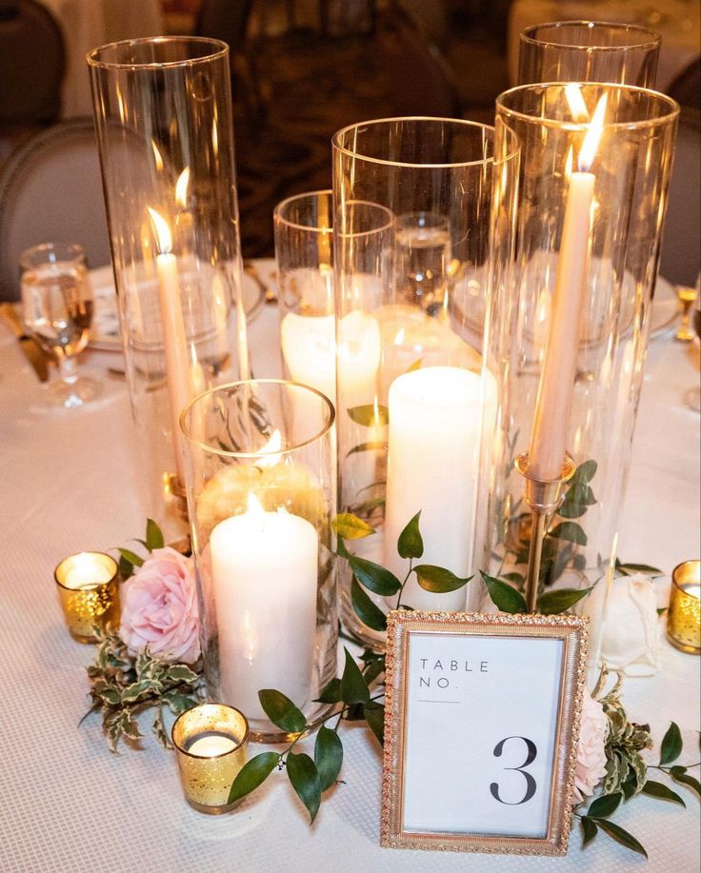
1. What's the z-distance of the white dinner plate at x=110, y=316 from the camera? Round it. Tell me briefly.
Roughly 2.0 metres from the viewpoint.
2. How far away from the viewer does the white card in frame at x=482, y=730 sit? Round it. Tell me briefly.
1.2 metres, roughly.
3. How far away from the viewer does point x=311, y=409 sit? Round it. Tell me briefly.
Maybe 1.2 metres.
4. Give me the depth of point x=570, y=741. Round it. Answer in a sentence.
That's 1.2 metres.
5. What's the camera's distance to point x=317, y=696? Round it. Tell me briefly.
1.3 metres or so.
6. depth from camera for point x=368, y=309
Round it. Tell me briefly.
About 1.3 metres from the camera.
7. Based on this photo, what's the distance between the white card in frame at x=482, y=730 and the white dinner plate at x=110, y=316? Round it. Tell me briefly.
About 1.0 metres.
